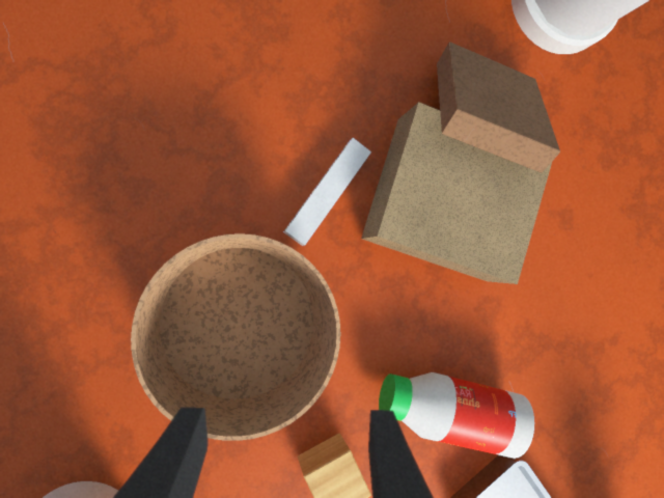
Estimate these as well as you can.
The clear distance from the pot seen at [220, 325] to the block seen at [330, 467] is 4.7 cm.
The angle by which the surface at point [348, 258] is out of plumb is 90°.
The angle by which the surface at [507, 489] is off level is 0°.
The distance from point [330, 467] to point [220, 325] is 12.2 cm.
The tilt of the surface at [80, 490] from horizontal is 84°.
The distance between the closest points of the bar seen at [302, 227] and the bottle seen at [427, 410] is 11.1 cm.
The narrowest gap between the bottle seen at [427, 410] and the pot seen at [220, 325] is 5.4 cm.
